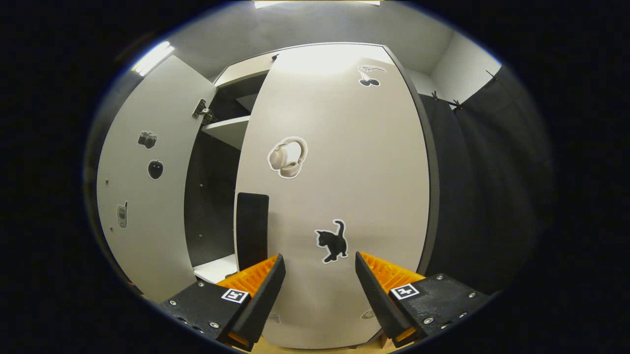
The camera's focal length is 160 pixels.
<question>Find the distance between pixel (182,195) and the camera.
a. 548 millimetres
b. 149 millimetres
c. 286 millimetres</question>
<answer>c</answer>
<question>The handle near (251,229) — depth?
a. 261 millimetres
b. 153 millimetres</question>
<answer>b</answer>
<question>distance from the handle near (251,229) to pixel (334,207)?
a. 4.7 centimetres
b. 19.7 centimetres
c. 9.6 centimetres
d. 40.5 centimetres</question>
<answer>c</answer>
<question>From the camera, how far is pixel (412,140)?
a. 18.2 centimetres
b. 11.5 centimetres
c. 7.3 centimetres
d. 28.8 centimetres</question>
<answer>a</answer>
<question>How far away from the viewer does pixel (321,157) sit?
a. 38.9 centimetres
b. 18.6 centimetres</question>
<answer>b</answer>
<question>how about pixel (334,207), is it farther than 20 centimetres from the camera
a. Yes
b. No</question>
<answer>b</answer>
